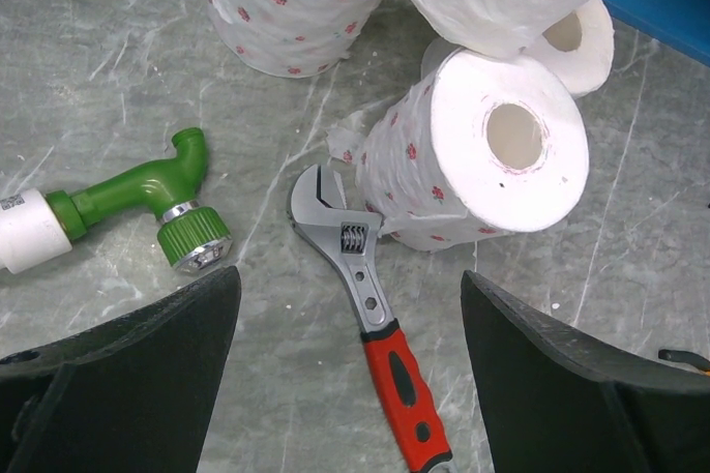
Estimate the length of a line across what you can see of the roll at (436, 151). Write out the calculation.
Real size ≈ 14.9 cm
Edge pixels: (357, 167), (582, 124)
Size in the image = √((582 − 357)² + (167 − 124)²) = 229 px
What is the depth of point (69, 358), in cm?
7.3
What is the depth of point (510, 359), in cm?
10.2
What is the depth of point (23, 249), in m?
0.220
